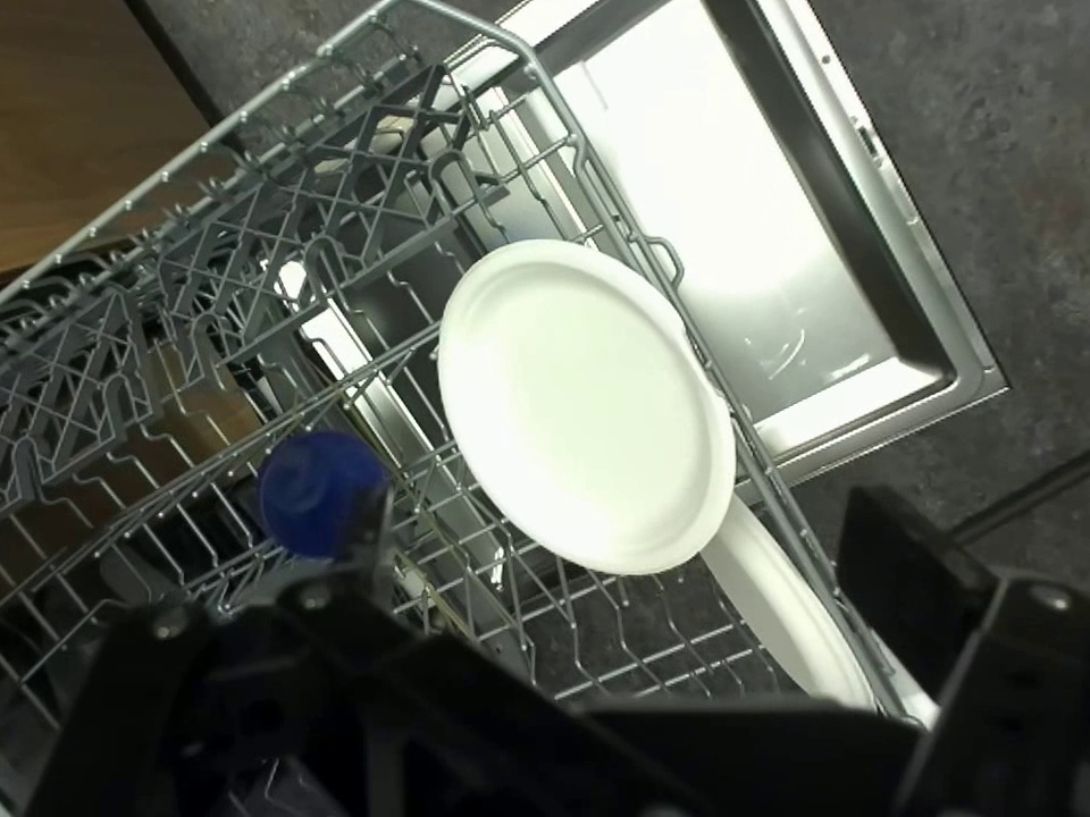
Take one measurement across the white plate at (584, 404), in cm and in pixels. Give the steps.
Actual size ≈ 17.6 cm
Edge pixels: (499, 249), (666, 568)
Apparent size = √((666 - 499)² + (568 - 249)²) = 360 px
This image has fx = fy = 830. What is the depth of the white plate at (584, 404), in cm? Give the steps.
Depth = focal length · actual size / apparent size = 830 · 17.6 / 360 = 40.6 cm
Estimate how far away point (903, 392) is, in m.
0.880
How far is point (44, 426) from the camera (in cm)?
47.6
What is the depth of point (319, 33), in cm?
108.0
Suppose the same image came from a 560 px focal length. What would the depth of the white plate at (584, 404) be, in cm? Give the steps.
Depth = focal length · actual size / apparent size = 560 · 17.6 / 360 = 27.4 cm
